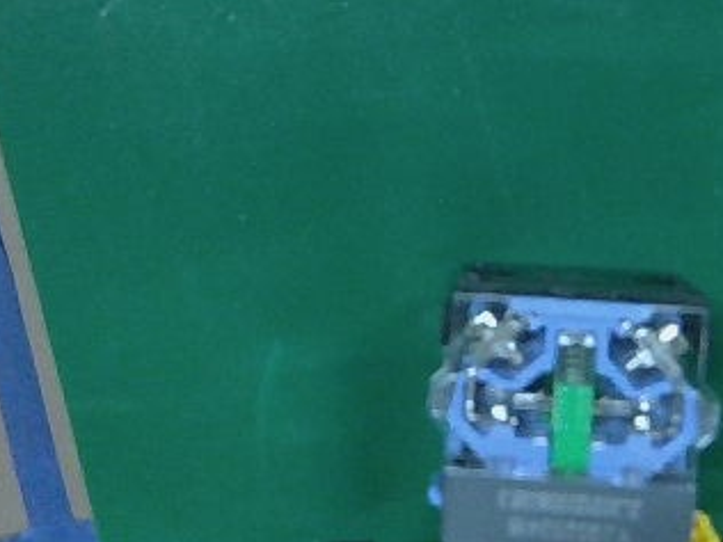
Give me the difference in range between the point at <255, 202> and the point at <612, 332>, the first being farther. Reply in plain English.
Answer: It's 21mm deeper.
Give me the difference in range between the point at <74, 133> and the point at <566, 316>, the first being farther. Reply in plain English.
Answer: It's 21mm deeper.
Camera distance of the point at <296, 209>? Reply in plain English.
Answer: About 158mm.
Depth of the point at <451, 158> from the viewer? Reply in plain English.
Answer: Its depth is about 154mm.
